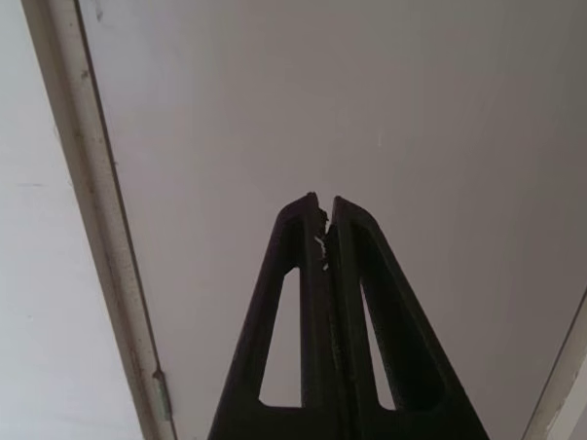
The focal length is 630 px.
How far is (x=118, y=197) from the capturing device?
25.62 inches

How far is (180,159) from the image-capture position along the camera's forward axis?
617 mm

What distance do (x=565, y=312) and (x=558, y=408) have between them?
181 mm

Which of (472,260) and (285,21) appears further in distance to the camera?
(472,260)

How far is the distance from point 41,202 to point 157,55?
0.196 metres

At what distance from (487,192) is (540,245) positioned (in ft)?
0.312

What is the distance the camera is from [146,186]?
0.639m

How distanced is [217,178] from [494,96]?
0.266 meters

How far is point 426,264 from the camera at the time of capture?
2.254ft

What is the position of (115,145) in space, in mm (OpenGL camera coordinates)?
(-173, 72, -610)

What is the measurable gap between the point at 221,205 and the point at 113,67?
174 mm

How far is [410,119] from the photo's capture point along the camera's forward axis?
0.580 metres

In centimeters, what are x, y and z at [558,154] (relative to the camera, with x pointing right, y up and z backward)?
(24.3, 6.0, -59.7)

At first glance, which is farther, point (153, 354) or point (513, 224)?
point (153, 354)

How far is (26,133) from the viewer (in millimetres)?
572

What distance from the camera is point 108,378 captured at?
796mm

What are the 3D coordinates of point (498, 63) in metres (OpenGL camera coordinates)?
(0.171, 0.131, -0.544)

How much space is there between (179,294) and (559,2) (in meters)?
0.484

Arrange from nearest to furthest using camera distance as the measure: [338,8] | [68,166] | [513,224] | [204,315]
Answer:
1. [338,8]
2. [68,166]
3. [513,224]
4. [204,315]

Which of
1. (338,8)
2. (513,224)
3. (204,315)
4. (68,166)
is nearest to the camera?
(338,8)

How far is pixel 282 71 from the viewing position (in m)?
0.556

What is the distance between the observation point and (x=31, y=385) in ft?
2.681

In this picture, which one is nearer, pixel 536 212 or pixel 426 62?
pixel 426 62
